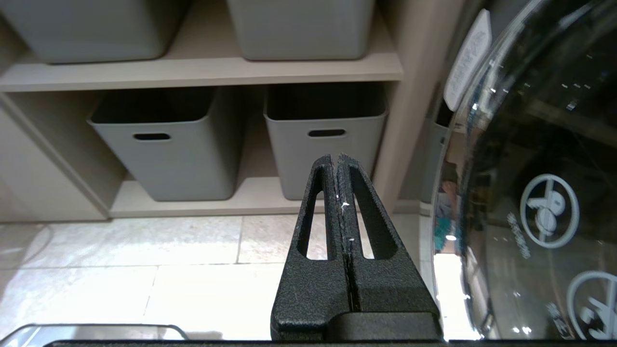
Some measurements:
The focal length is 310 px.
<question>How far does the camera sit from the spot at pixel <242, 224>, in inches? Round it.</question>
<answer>35 inches from the camera.</answer>
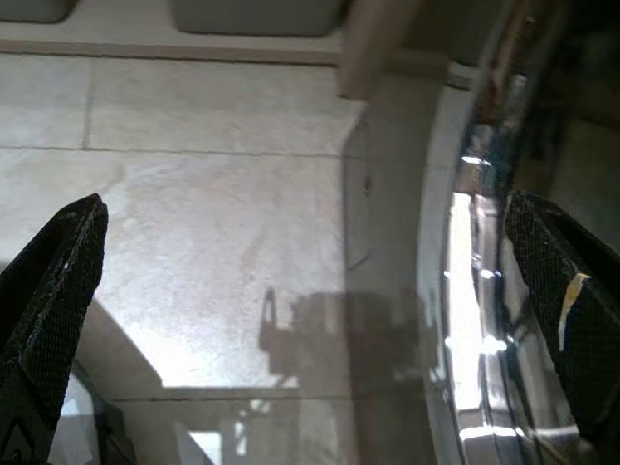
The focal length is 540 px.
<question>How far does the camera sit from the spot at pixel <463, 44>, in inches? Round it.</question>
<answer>14 inches from the camera.</answer>
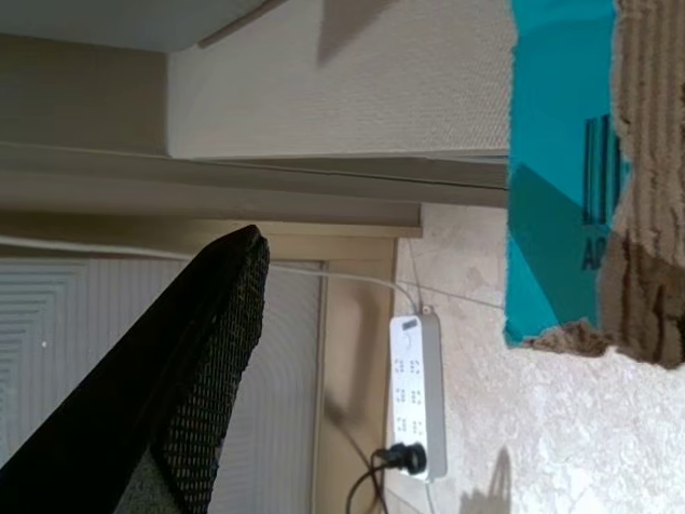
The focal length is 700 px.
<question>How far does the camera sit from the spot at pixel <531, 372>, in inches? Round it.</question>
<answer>32 inches from the camera.</answer>
